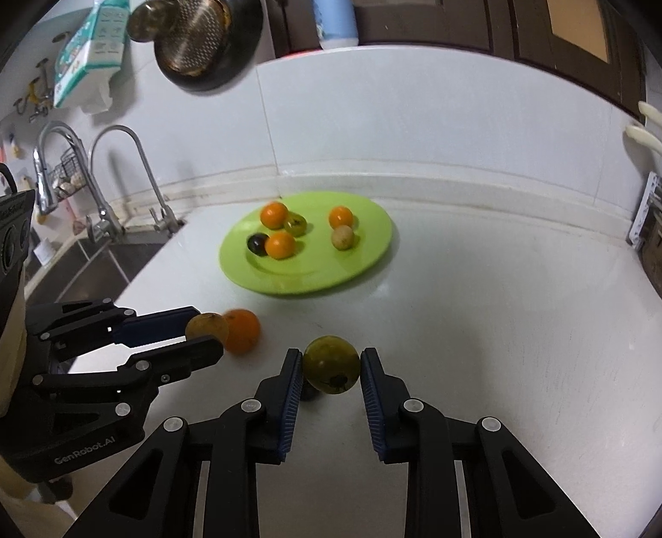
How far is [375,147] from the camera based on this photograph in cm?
36.7

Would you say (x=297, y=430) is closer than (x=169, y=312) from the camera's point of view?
No

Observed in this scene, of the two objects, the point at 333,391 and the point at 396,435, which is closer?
the point at 396,435

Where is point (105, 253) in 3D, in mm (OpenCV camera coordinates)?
(-576, -50, 492)

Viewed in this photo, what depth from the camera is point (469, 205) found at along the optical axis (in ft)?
1.20

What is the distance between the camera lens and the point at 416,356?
19.7 cm

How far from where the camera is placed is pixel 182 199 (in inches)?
19.94

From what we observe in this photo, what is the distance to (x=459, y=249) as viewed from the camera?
0.960 feet

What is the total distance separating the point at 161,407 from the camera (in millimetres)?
177

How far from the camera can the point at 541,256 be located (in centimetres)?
26.5

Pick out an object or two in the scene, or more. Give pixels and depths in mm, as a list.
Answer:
- green-yellow fruit [332, 364]: 110 mm
- dark fruit [308, 394]: 178 mm

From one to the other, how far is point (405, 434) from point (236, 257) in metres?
0.28

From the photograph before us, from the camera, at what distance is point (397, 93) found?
30.2 cm

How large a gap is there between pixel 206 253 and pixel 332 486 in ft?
1.10

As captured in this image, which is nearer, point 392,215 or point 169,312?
point 169,312

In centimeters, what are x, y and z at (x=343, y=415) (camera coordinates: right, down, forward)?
(0.9, 10.4, 16.8)

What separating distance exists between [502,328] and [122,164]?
82.6cm

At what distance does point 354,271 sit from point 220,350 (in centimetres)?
15.8
